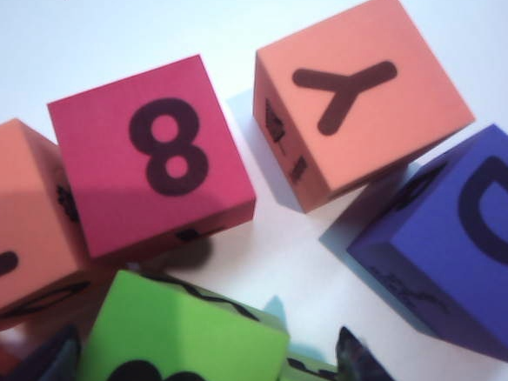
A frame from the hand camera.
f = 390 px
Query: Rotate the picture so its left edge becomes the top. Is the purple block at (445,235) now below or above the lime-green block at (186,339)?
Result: Below.
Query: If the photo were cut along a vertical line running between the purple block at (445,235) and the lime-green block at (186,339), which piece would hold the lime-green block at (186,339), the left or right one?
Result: Left.
